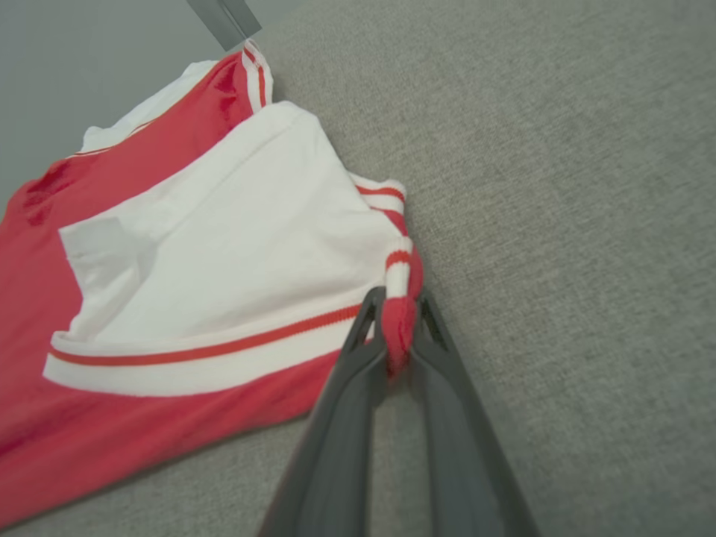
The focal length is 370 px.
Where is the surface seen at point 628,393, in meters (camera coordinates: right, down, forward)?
(0.064, 0.030, 0.081)

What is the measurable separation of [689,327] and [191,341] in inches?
5.84

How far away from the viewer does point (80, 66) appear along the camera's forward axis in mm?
557

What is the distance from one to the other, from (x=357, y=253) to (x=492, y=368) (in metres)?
0.05

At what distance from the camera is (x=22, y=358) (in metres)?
0.18

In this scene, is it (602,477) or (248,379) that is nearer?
(602,477)

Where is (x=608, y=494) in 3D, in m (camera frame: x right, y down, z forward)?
(0.055, 0.050, 0.075)

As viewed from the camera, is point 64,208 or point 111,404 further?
point 64,208

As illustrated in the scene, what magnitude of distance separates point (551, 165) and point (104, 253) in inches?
7.59

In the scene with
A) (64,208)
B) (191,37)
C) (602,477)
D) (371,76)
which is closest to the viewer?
(602,477)

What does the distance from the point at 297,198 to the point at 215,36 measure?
0.57 m

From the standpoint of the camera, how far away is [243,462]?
11.8 centimetres

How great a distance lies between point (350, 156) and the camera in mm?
154

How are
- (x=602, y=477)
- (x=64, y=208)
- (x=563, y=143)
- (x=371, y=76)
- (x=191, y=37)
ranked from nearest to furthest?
(x=602, y=477) → (x=563, y=143) → (x=371, y=76) → (x=64, y=208) → (x=191, y=37)

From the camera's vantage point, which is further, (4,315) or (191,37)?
(191,37)

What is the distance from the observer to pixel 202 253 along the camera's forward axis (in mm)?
154

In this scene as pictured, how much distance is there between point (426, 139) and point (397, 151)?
0.039 feet

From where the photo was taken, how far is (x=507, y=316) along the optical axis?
10.1 cm

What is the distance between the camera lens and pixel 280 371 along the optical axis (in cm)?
11.7

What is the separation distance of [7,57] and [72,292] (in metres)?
0.58

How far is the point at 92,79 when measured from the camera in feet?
1.88

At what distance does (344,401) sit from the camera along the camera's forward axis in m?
0.07

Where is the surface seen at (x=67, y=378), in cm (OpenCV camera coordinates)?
(-11.4, 4.3, 14.8)
